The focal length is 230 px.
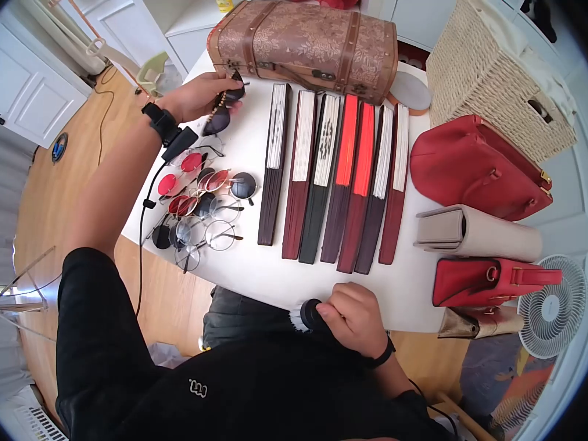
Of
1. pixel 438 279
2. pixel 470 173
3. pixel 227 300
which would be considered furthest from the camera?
pixel 227 300

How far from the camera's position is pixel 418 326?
34.3 cm

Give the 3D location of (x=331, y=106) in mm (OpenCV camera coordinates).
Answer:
(76, -220, 395)

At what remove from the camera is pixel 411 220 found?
14.97 inches

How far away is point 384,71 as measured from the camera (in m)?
0.309

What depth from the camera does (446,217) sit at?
26.5cm

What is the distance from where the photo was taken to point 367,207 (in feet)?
1.225

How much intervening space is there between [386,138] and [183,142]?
0.362m

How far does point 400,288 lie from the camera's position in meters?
0.356

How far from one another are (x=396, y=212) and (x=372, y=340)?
0.718 feet

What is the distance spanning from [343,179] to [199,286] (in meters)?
0.954

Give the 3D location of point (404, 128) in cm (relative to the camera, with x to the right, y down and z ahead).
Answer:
(22.1, -17.9, 38.4)

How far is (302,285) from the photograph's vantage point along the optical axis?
0.366 m

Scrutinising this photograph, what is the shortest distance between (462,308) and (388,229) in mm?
248

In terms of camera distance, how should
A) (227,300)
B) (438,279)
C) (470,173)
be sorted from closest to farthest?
(470,173), (438,279), (227,300)

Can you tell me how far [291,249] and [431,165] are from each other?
287 mm

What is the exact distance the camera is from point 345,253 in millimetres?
369

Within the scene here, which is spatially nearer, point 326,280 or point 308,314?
point 308,314

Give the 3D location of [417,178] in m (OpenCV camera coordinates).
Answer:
(0.235, -0.078, 0.378)

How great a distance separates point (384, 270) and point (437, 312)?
16.0 cm

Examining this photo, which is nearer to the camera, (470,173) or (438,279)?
(470,173)

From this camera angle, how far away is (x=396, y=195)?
1.233ft

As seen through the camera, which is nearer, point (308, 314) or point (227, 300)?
point (308, 314)
